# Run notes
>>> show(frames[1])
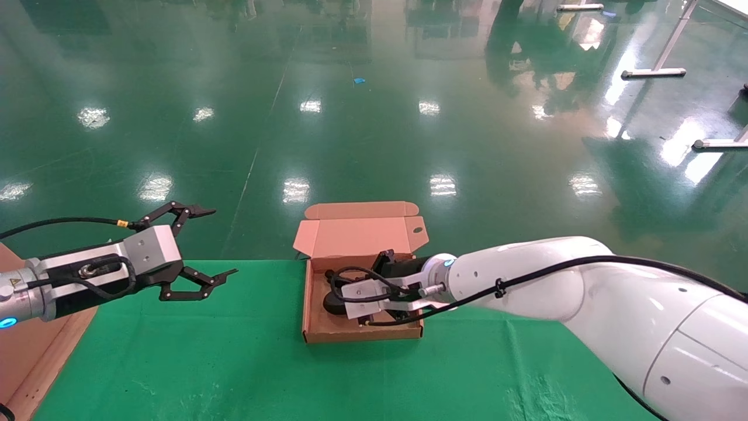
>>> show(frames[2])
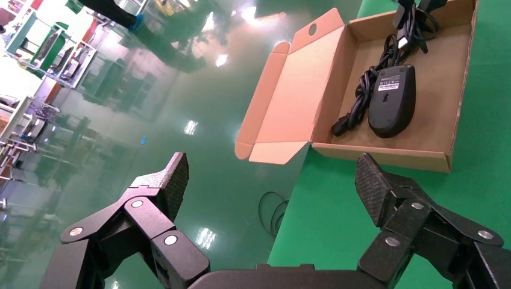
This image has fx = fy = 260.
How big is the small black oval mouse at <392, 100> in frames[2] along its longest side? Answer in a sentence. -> I'd guess 10.0 centimeters.
